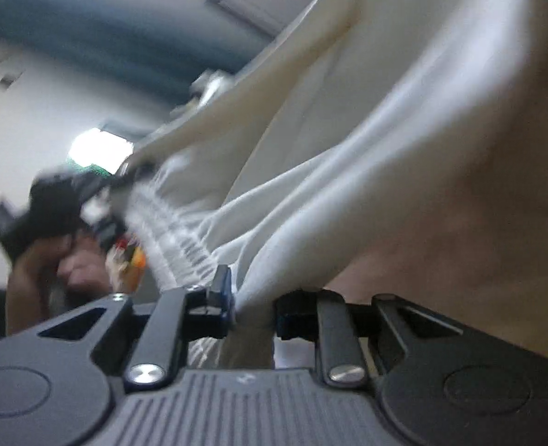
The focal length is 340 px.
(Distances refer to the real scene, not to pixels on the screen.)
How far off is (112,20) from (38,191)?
6.178 ft

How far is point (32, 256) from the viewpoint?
250 millimetres

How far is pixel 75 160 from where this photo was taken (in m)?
1.618

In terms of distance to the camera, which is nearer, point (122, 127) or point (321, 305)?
point (321, 305)

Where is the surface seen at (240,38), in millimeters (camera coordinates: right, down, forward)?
(-175, -1019, 1708)

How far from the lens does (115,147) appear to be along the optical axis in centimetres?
177.8

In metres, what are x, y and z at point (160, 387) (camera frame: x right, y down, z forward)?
(-0.020, 0.031, 0.056)

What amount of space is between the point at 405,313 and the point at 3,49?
2.712 meters

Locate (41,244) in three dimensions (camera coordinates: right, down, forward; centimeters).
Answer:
(-20.9, 2.3, 26.0)

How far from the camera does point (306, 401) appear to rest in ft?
0.175

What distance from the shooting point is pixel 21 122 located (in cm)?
153.4

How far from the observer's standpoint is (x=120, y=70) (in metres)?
1.822

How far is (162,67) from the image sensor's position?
1.815 metres

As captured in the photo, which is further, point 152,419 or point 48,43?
point 48,43

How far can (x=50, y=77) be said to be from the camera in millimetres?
1736

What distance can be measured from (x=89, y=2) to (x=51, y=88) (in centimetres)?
60.3

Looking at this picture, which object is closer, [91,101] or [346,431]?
[346,431]

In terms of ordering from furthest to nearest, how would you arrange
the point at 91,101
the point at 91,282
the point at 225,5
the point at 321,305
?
the point at 91,101
the point at 225,5
the point at 91,282
the point at 321,305

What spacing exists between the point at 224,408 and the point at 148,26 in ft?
6.821

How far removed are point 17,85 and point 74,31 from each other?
20.14 inches

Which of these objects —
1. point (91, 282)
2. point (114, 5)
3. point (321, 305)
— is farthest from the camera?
point (114, 5)

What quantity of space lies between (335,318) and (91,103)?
2.202 m

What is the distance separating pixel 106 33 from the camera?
1.625 m
